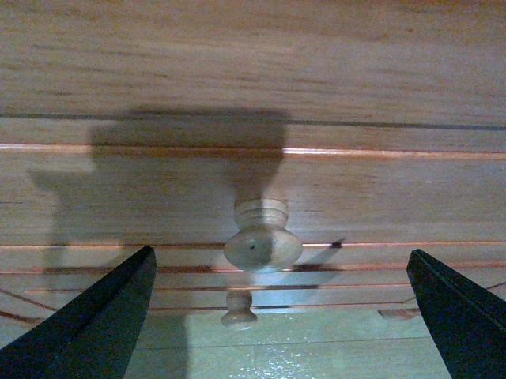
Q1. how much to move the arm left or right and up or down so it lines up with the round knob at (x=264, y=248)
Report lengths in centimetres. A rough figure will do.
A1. 1 to the left, 1 up

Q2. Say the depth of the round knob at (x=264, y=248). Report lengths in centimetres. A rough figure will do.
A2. 9

